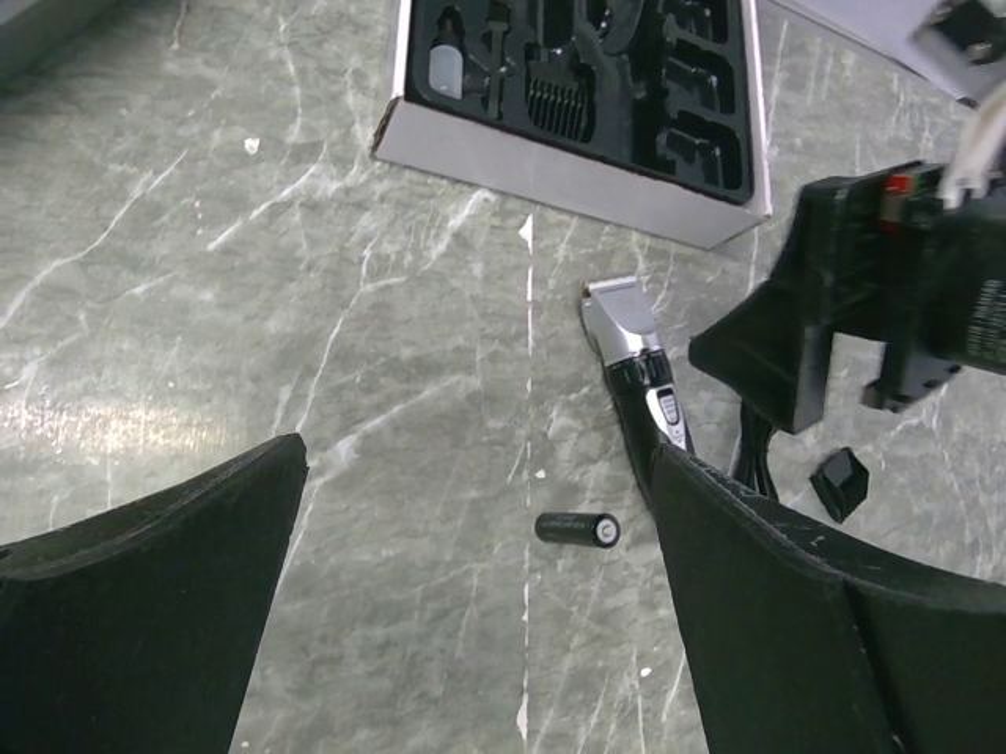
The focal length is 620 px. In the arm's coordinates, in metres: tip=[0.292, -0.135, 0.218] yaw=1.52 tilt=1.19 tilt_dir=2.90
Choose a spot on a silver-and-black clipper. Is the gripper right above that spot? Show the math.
Silver-and-black clipper: pixel (616, 313)
Spot straight below the gripper: (323, 503)
Gap right in the image ≈ 0.166 m
Gap up in the image ≈ 0.125 m
Image right, in the arm's axes = (cos(yaw), sin(yaw)) = (cos(1.52), sin(1.52)) = (0.051, 0.999)
Image up, in the arm's axes = (-sin(yaw), cos(yaw)) = (-0.999, 0.051)
Move = gap right · image right + gap up · image up = 0.166 · (0.051, 0.999) + 0.125 · (-0.999, 0.051) = (-0.116, 0.172) m
Goal = tip + move = (0.292, -0.135) + (-0.116, 0.172) = (0.176, 0.037) m
Distance to move = √((-0.116)² + 0.172²) = 0.207 m
Lined up (within 0.02 m)? 0.207 ≥ 0.02, so no
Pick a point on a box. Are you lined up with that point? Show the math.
Box: pixel (609, 134)
Spot straight below the gripper: (323, 503)
Gap right in the image ≈ 0.145 m
Gap up in the image ≈ 0.235 m
Image right, in the arm's axes = (cos(yaw), sin(yaw)) = (cos(1.52), sin(1.52)) = (0.051, 0.999)
Image up, in the arm's axes = (-sin(yaw), cos(yaw)) = (-0.999, 0.051)
Move = gap right · image right + gap up · image up = 0.145 · (0.051, 0.999) + 0.235 · (-0.999, 0.051) = (-0.227, 0.157) m
Goal = tip + move = (0.292, -0.135) + (-0.227, 0.157) = (0.065, 0.022) m
Distance to move = √((-0.227)² + 0.157²) = 0.276 m
Lined up (within 0.02 m)? 0.276 ≥ 0.02, so no
